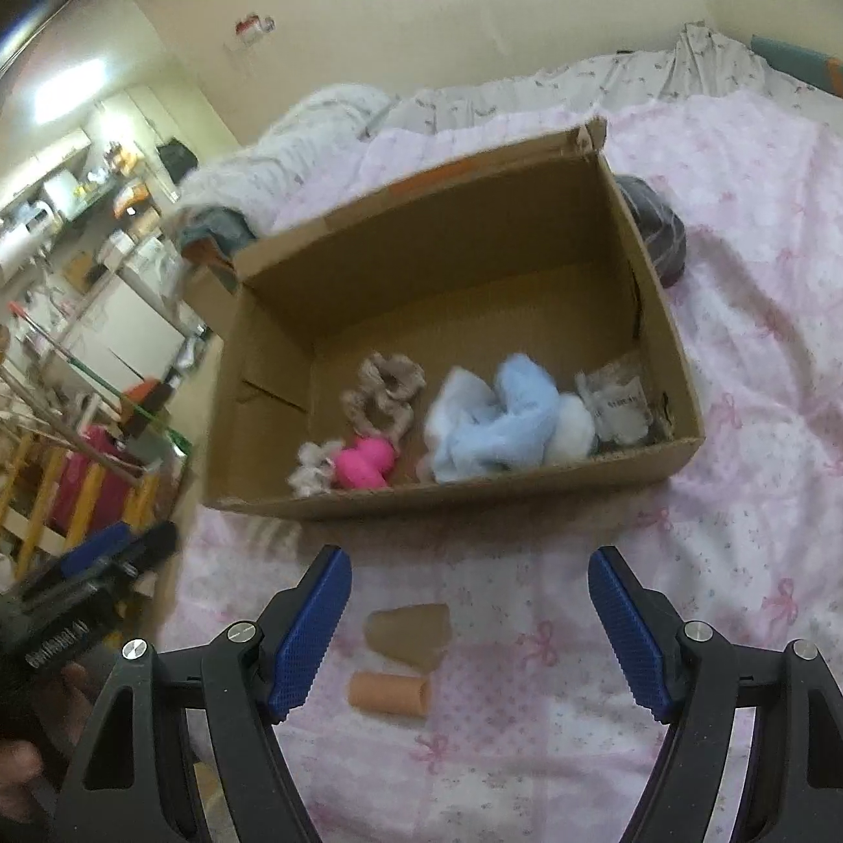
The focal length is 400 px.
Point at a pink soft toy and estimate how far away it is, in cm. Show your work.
Pixel: (362, 466)
Opposite edges: (334, 462), (394, 462)
Apparent size = 394 - 334 = 60 px
Actual size ≈ 4.2 cm
Depth = focal length * actual size / apparent size = 400 * 4.2 / 60 = 28.0 cm
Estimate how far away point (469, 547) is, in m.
0.227
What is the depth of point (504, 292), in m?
0.294
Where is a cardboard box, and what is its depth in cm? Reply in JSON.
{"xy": [488, 255], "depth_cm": 27.3}
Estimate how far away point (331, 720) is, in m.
0.195
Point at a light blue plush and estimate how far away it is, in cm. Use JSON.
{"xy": [510, 437], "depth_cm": 18.6}
